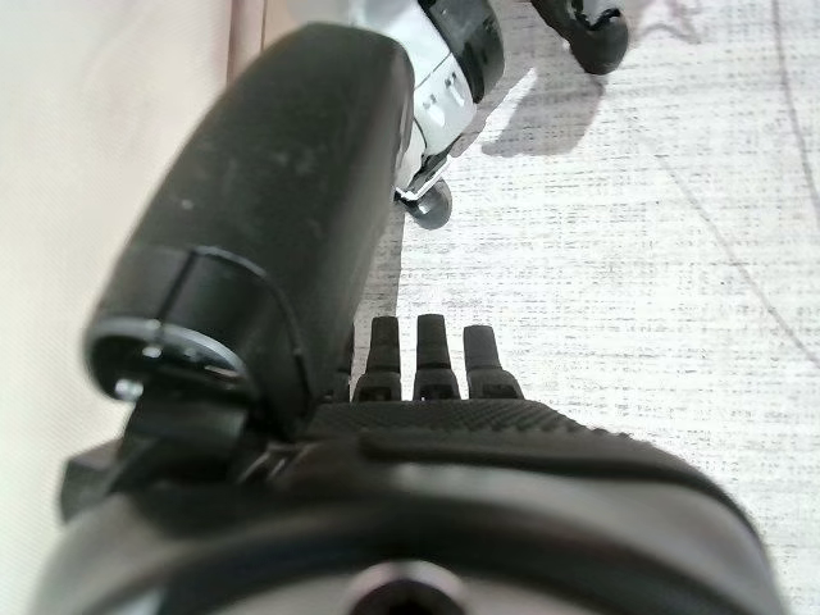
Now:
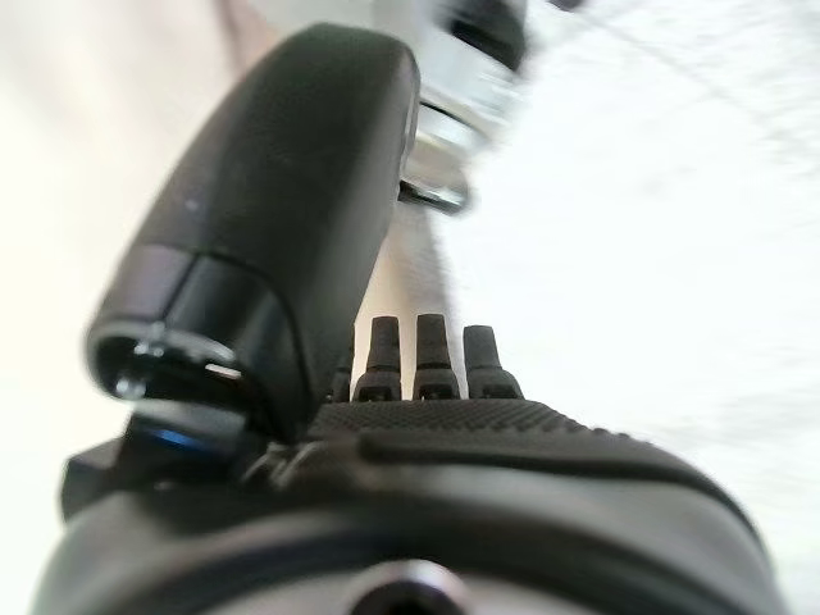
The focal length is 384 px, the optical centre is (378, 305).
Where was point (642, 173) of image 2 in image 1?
[611, 248]
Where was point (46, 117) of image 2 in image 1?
out of view
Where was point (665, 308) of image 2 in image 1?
[588, 380]
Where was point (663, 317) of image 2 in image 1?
[583, 388]
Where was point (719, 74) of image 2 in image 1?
[711, 183]
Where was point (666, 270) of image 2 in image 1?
[601, 346]
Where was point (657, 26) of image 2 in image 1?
[673, 118]
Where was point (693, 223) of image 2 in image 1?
[640, 311]
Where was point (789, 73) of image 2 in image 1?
[774, 206]
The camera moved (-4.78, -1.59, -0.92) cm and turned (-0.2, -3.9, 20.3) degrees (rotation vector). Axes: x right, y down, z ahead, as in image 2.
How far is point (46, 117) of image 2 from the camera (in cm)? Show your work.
Match in image 1: out of view, so can't triangulate
Depth ~ 24.3 cm
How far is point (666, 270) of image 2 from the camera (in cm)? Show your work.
Match in image 1: (601, 346)
Lens distortion: small
Without the rotation = (601, 346) rotated by (0.2, 3.9, -20.3) degrees = (637, 258)
Disparity in x = 637 - 666 = -29 px
Pixels from centre = 637 - 378 = 259 px
Depth = (focal length * move right - pixels from centre * move ahead) / disparity = (384 * (-4.78) - 259 * (-0.92)) / (-29) = (-1835.52 - (-238.28)) / (-29) = -1597.24 / (-29) = 55.1 cm
